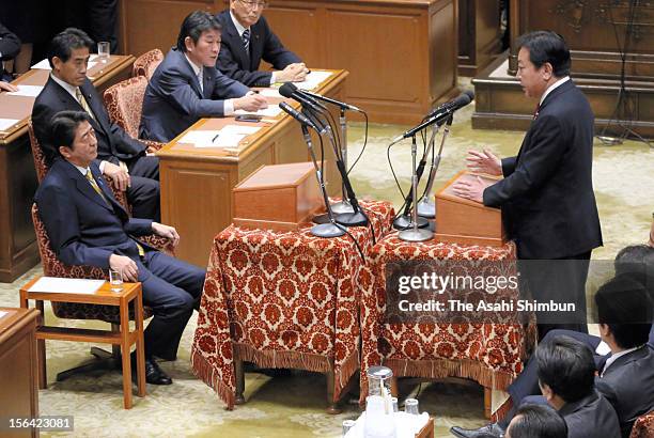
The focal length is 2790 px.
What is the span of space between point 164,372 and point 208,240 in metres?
1.65

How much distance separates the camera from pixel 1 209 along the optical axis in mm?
14875

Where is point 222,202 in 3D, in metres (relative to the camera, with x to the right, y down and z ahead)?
(-0.53, -0.08, 14.15)

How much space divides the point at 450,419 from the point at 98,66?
6.06 meters

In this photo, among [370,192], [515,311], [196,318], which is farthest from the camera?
[370,192]

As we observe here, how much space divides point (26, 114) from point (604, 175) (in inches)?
166

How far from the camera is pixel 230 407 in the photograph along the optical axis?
12.1 meters

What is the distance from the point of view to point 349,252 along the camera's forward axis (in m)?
11.4

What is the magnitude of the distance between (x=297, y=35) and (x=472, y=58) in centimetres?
250

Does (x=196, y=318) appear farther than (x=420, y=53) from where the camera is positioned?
No

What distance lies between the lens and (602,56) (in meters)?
19.5

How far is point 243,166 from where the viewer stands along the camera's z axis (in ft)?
46.0

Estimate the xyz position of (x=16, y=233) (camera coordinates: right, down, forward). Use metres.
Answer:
(-1.68, 0.08, 15.11)

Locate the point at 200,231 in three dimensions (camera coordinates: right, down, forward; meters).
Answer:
(-0.65, 0.06, 14.35)

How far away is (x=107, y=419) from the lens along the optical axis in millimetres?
11977

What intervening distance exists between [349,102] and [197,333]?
8.54m

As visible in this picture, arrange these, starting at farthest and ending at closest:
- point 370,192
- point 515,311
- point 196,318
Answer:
1. point 370,192
2. point 196,318
3. point 515,311

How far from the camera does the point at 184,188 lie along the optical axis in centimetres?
1423

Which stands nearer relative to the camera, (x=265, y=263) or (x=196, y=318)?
(x=265, y=263)

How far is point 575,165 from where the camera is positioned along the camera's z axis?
11609 mm

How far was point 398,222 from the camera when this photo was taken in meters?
12.1

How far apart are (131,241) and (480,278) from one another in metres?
2.10

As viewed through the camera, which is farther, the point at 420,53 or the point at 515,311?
the point at 420,53
